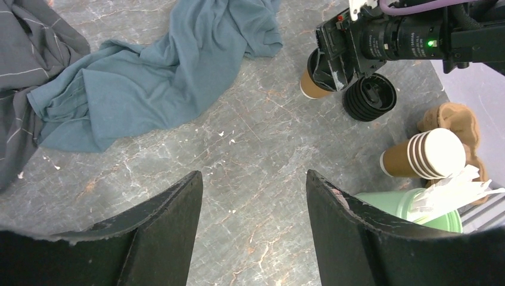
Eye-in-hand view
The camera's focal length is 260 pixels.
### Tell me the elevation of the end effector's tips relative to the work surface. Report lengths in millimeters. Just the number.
324

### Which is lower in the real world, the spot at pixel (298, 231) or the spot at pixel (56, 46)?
spot at pixel (298, 231)

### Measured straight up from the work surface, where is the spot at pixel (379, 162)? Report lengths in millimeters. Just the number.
0

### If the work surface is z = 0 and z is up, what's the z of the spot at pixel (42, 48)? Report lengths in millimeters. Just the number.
24

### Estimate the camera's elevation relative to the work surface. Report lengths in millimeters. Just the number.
469

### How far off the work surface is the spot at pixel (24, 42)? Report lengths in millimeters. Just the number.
47

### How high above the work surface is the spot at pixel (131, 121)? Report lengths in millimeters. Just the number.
32

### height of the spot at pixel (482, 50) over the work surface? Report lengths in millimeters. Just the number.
322

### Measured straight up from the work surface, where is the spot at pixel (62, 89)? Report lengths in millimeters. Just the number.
39

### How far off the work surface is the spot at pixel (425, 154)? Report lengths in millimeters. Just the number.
122

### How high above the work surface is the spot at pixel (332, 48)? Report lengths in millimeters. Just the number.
193

